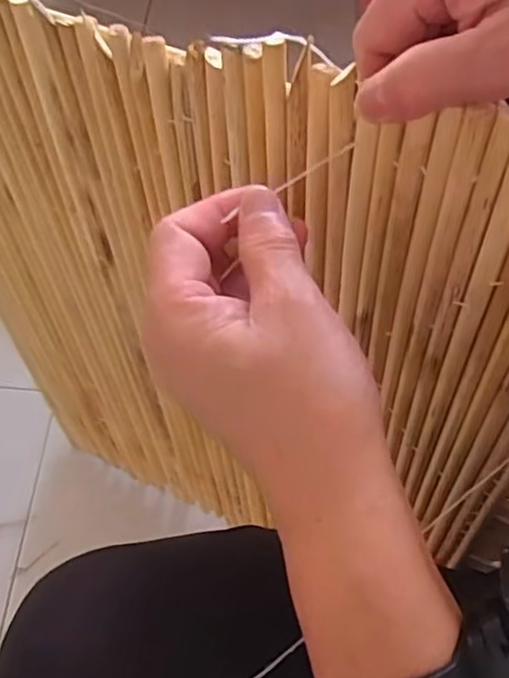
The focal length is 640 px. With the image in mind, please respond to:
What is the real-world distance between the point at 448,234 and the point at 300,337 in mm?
106

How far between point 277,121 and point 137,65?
0.242 feet

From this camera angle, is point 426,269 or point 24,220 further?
point 24,220

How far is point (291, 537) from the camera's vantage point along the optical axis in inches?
7.76

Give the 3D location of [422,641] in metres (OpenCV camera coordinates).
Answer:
(0.051, 0.091, 0.178)

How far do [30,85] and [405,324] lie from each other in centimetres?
22.7

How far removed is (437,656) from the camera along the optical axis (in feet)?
0.587

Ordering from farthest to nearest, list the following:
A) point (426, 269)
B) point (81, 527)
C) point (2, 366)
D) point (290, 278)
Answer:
point (2, 366) > point (81, 527) > point (426, 269) > point (290, 278)

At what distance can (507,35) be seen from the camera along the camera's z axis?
21.1 centimetres

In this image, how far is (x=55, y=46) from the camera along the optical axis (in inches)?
12.69

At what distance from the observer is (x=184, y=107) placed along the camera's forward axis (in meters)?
0.303

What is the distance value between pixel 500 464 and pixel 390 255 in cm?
15.4

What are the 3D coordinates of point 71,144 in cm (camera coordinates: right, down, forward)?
(-9.7, -10.2, 36.6)

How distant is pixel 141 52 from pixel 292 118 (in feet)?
0.252

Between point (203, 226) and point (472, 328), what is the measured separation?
142 mm

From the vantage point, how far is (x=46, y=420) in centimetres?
77.4

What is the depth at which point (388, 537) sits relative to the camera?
0.613 ft

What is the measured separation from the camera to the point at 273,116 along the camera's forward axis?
0.908 feet

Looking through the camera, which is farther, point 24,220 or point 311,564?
point 24,220

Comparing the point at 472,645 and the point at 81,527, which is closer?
the point at 472,645

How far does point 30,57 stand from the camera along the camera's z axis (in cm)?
33.7

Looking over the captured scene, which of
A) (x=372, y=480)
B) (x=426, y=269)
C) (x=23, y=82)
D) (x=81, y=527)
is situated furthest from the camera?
(x=81, y=527)

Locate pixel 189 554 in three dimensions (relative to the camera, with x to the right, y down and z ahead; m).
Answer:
(-0.034, 0.117, 0.331)
